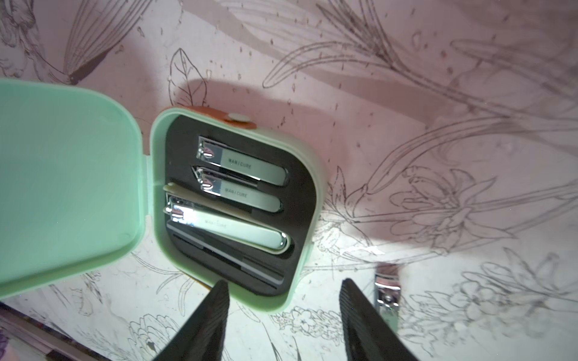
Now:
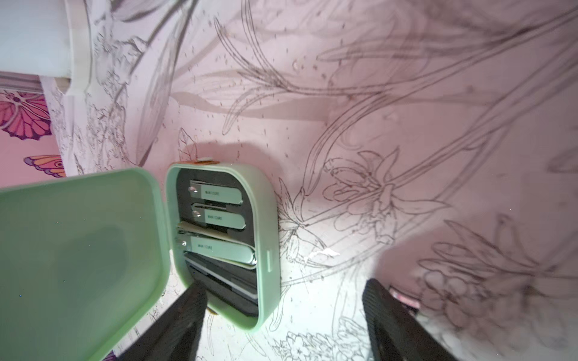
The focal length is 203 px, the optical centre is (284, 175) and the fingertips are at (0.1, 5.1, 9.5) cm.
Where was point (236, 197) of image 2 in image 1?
[278, 178]
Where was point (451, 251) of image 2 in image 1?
[495, 270]
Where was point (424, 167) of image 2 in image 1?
[511, 202]
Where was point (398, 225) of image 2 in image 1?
[459, 242]
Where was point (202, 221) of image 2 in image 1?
[213, 192]
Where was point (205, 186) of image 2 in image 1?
[230, 153]
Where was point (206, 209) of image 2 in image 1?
[223, 180]
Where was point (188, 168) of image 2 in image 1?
[206, 122]
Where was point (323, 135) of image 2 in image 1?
[417, 138]
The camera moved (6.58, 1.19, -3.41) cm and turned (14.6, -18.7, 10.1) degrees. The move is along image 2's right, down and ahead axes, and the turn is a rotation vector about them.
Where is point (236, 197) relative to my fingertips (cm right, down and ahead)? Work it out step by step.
Same point in image 1: (278, 178)
Lens distortion: small
With the camera's turn undone = (278, 178) rotated by (-14.6, 18.7, -10.1) degrees = (353, 228)
Parallax in x = 353 − 236 = 117 px
Pixels from centre = 353 − 284 = 69 px
Depth = (focal length × move right − pixels from centre × move ahead) / parallax = (203 × 6.58 − 69 × (-3.41)) / 117 = (1335.74 − (-235.29)) / 117 = 1571.03 / 117 = 13.4 cm
Right of the camera = (x − centre x) × depth / focal length = (236 − 284) × 13.4 / 203 = -3.2 cm
Down from the camera = (y − centre y) × depth / focal length = (197 − 175) × 13.4 / 203 = 1.5 cm
From the fingertips = (right, down, depth) − fingertips = (-3.2, 1.5, 13.4) − (0.1, 5.1, 9.5) = (-3.3, -3.6, 3.9) cm
Would the fingertips close on that exact spot? no
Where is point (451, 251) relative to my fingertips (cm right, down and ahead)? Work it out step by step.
Same point in image 1: (495, 270)
Lens distortion: small
With the camera's turn undone = (495, 270) rotated by (-14.6, 18.7, -10.1) degrees = (860, 362)
Parallax in x = 860 − 451 = 409 px
Pixels from centre = 860 − 284 = 576 px
Depth = (focal length × move right − pixels from centre × move ahead) / parallax = (203 × 6.58 − 576 × (-3.41)) / 409 = (1335.74 − (-1964.16)) / 409 = 3299.9 / 409 = 8.1 cm
Right of the camera ≈ 6.7 cm
Down from the camera ≈ 2.8 cm
From the fingertips = (right, down, depth) − fingertips = (6.7, 2.8, 8.1) − (0.1, 5.1, 9.5) = (6.6, -2.3, -1.4) cm
Would the fingertips close on that exact spot? no
